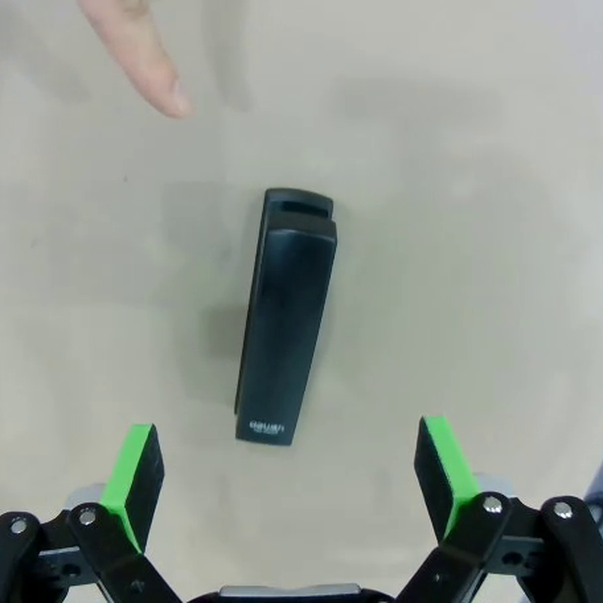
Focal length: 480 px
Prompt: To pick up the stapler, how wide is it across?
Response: Approximately 2.9 centimeters

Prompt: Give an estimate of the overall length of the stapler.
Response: Approximately 12.0 centimeters

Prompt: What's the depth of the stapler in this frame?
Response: Approximately 18.9 centimeters

